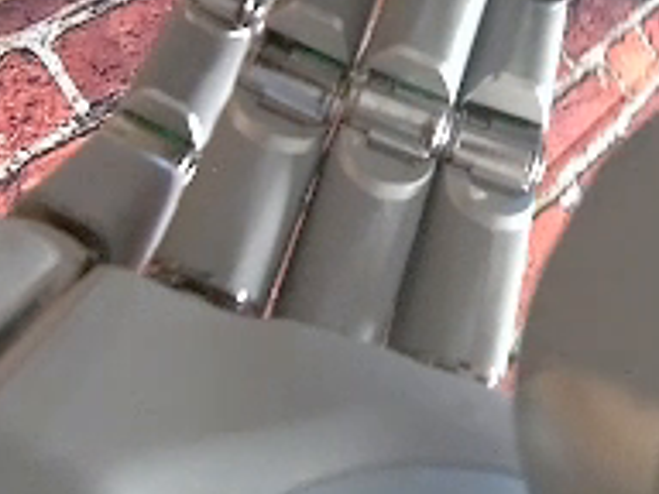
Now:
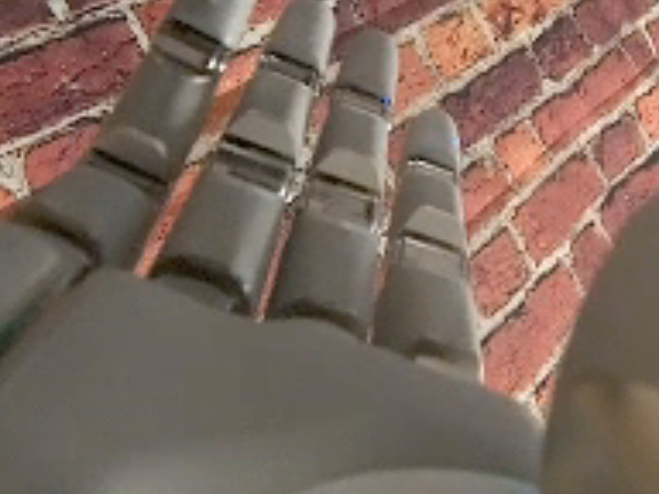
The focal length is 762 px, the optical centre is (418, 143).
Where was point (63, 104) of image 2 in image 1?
hidden
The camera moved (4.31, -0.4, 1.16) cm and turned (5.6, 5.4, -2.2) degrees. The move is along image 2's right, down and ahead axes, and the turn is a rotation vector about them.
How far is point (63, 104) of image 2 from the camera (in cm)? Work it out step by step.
Match in image 1: hidden, so can't triangulate
Estimated depth ≈ 58.1 cm
